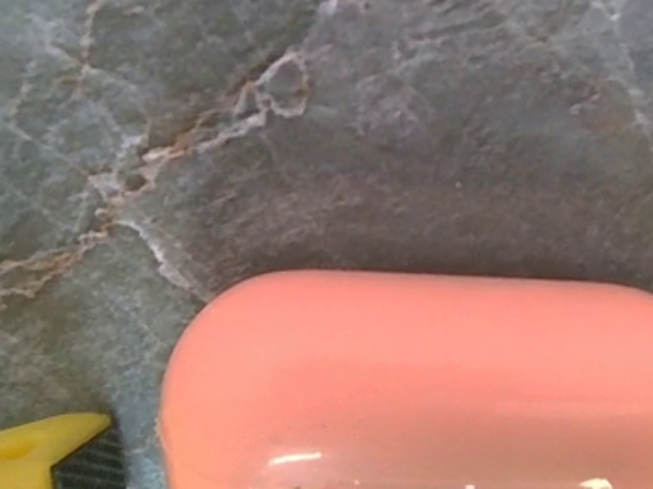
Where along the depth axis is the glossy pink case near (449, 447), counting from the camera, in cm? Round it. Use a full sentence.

The depth of the glossy pink case near (449, 447) is 7cm.

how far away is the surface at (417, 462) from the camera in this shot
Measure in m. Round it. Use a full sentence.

The depth of the surface at (417, 462) is 0.07m.

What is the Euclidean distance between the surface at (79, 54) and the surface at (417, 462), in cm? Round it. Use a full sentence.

Between the surface at (79, 54) and the surface at (417, 462), the distance is 5cm.

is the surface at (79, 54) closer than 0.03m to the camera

no

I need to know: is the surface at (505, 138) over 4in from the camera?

no

